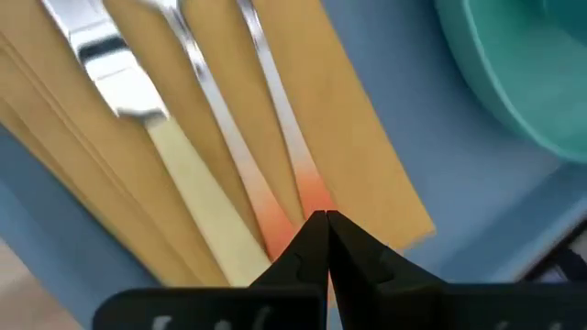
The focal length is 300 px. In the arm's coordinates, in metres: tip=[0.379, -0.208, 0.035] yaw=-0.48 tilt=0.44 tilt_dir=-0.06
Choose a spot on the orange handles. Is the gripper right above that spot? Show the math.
Orange handles: pixel (307, 193)
Spot straight below the gripper: (293, 200)
Offset right in the picture: about 0.006 m
Offset up in the picture: about 0.003 m
Picture right, in the arm's axes = (cos(yaw), sin(yaw)) = (cos(-0.48), sin(-0.48)) = (0.887, -0.462)
Picture up, in the arm's axes = (-sin(yaw), cos(yaw)) = (0.462, 0.887)
Move = offset right * picture right + offset up * picture up = 0.006 * (0.887, -0.462) + 0.003 * (0.462, 0.887) = (0.007, 0.000) m
New position = tip + move = (0.379, -0.208) + (0.007, 0.000) = (0.386, -0.208) m
Length of the move = sqrt(0.007^2 + 0.000^2) = 0.007 m
Lined up (within 0.02 m)? 0.007 < 0.02, so yes
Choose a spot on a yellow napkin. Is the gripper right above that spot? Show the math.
Yellow napkin: pixel (358, 120)
Spot straight below the gripper: (293, 200)
Offset right in the picture: about 0.034 m
Offset up in the picture: about 0.036 m
Picture right, in the arm's axes = (cos(yaw), sin(yaw)) = (cos(-0.48), sin(-0.48)) = (0.887, -0.462)
Picture up, in the arm's axes = (-sin(yaw), cos(yaw)) = (0.462, 0.887)
Move = offset right * picture right + offset up * picture up = 0.034 * (0.887, -0.462) + 0.036 * (0.462, 0.887) = (0.047, 0.016) m
New position = tip + move = (0.379, -0.208) + (0.047, 0.016) = (0.426, -0.192) m
Length of the move = sqrt(0.047^2 + 0.016^2) = 0.050 m
Lined up (within 0.02 m)? 0.050 >= 0.02, so no
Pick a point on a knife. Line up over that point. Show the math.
Knife: pixel (120, 73)
Spot straight below the gripper: (293, 200)
Offset right in the picture: about -0.065 m
Offset up in the picture: about 0.053 m
Picture right, in the arm's axes = (cos(yaw), sin(yaw)) = (cos(-0.48), sin(-0.48)) = (0.887, -0.462)
Picture up, in the arm's axes = (-sin(yaw), cos(yaw)) = (0.462, 0.887)
Move = offset right * picture right + offset up * picture up = -0.065 * (0.887, -0.462) + 0.053 * (0.462, 0.887) = (-0.033, 0.077) m
New position = tip + move = (0.379, -0.208) + (-0.033, 0.077) = (0.346, -0.131) m
Length of the move = sqrt((-0.033)^2 + 0.077^2) = 0.084 m
Lined up to begin with (within 0.02 m)? 0.084 >= 0.02, so no
